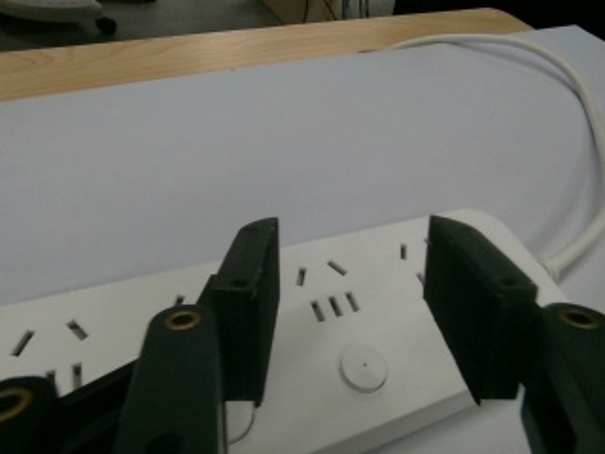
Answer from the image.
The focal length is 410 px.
### How far into the scene is point 82,282, counting from the camera? In m, please.
0.17m

### The round button @ 363,367 is how far from the camera? In m, please.
0.12m

### Estimate the distance from the camera to point 161,239. In m, please.
0.18m

### Is point 382,218 or point 384,36 the nearer one?
point 382,218

### Could you estimate how far point 103,135 is from the camera? In m, please.
0.22m

### Depth of point 335,383 from the viewer? In m, please.
0.12m

### Measure point 161,239 to the round button @ 363,367, straight line. In m, please.
0.11m

### Looking at this photo, what's the depth of point 103,99? In m, please.
0.25m

